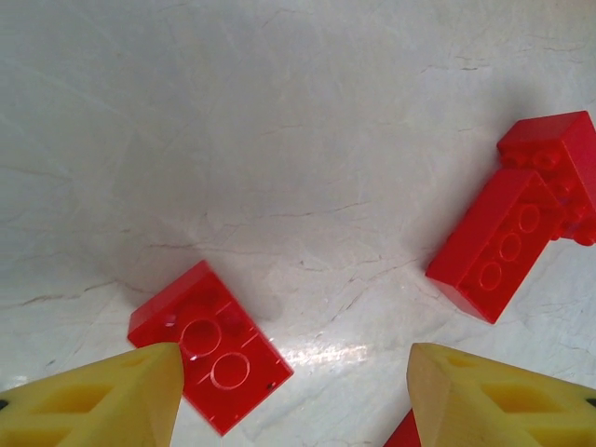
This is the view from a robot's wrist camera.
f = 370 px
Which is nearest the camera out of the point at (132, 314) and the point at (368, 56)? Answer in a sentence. In this photo, of the point at (132, 314) and the point at (368, 56), the one closer to the camera is the point at (132, 314).
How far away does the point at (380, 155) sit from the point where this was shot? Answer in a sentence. The camera is separated from the point at (380, 155) by 15.5 centimetres.
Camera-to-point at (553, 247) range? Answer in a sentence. The point at (553, 247) lies at roughly 20.2 centimetres from the camera.
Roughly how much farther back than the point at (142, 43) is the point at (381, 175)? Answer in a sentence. The range offset of the point at (381, 175) beyond the point at (142, 43) is 3.8 centimetres.
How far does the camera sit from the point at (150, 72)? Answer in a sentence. The point at (150, 72) has a depth from the camera of 12.0 centimetres.
